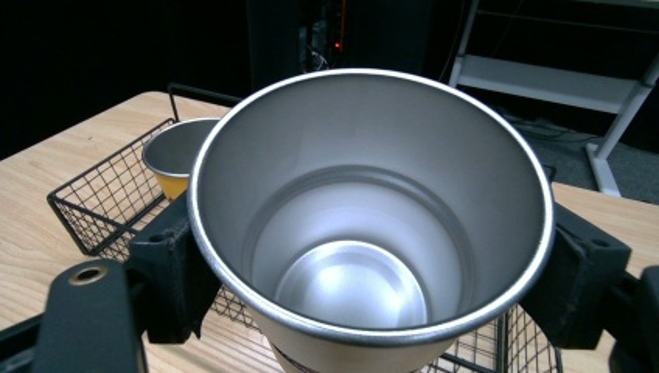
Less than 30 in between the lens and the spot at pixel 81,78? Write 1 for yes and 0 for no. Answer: 0
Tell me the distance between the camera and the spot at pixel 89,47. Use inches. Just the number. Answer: 42.7
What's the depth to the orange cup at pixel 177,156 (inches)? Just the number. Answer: 11.7
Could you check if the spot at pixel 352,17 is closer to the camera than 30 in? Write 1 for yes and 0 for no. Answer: 0
